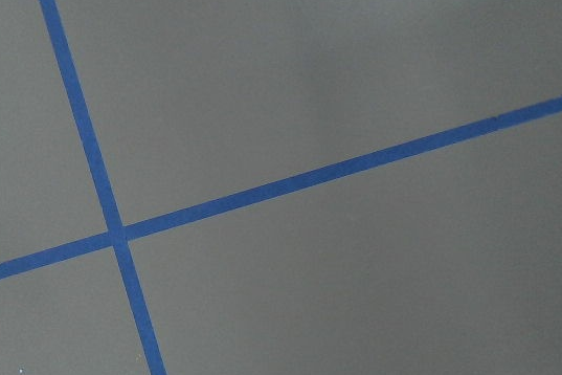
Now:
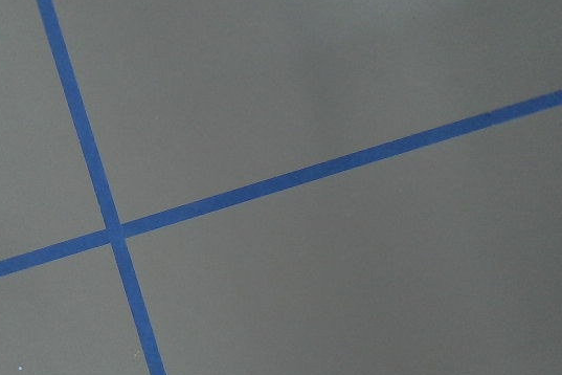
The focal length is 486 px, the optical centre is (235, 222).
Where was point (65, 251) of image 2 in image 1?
[67, 254]
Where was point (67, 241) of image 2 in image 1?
[69, 243]
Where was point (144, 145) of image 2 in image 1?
[148, 146]
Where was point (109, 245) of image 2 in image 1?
[111, 248]
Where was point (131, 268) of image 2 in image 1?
[133, 271]
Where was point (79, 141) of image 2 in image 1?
[81, 143]
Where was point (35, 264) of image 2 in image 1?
[36, 266]
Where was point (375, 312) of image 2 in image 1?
[379, 317]
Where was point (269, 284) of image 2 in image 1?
[272, 288]
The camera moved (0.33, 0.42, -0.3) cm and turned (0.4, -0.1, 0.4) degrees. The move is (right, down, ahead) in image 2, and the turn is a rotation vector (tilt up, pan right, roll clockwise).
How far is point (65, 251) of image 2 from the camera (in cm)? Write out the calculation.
Same point in image 1: (67, 254)
Lens distortion: small
With the camera's turn undone = (67, 254) rotated by (-0.4, 0.1, -0.4) degrees = (68, 259)
Shift in y = 259 - 251 = 8 px, too small to triangulate
Estimated depth ~ 32.6 cm
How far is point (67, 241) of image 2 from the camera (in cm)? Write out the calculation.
Same point in image 1: (69, 243)
Lens distortion: small
With the camera's turn undone = (69, 243) rotated by (-0.4, 0.1, -0.4) degrees = (70, 248)
Shift in y = 248 - 241 = 7 px, too small to triangulate
Estimated depth ~ 32.6 cm
